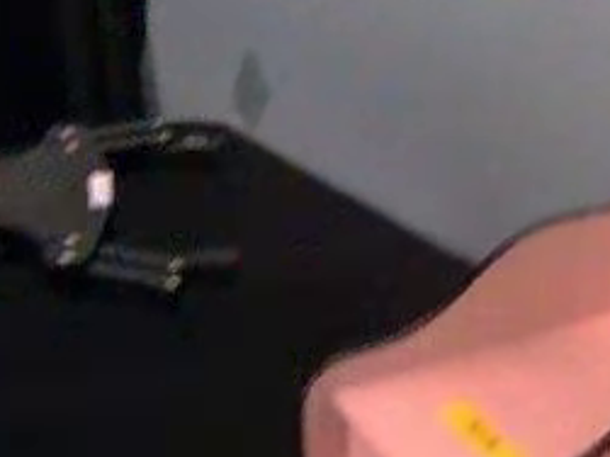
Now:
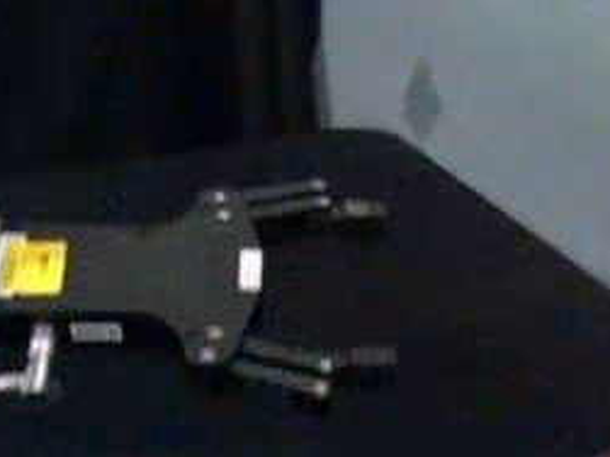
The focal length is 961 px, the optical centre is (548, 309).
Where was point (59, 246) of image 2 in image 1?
out of view
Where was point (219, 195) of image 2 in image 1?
[67, 131]
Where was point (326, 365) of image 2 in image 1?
[175, 265]
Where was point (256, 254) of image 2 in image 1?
[105, 176]
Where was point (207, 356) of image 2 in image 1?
[65, 259]
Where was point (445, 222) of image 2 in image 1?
[279, 197]
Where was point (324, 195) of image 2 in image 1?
[165, 131]
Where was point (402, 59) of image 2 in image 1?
[229, 53]
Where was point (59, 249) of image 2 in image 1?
out of view
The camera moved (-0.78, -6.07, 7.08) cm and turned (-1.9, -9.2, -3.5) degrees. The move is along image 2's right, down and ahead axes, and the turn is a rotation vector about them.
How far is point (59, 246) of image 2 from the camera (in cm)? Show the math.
In image 1: out of view, so can't triangulate
Depth ≈ 36.2 cm
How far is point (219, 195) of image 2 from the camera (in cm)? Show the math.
In image 1: (67, 131)
Lens distortion: small
With the camera's turn undone = (67, 131) rotated by (1.9, 9.2, 3.5) degrees = (256, 87)
Shift in y = 87 - 195 = -108 px
Pixels from centre = 87 - 309 = -222 px
Depth = (focal length × move down - pixels from centre × move ahead) / shift = (961 × (-6.07) - (-222) × 7.08) / (-108) = (-5833.27 - (-1571.76)) / (-108) = -4261.51 / (-108) = 39.5 cm
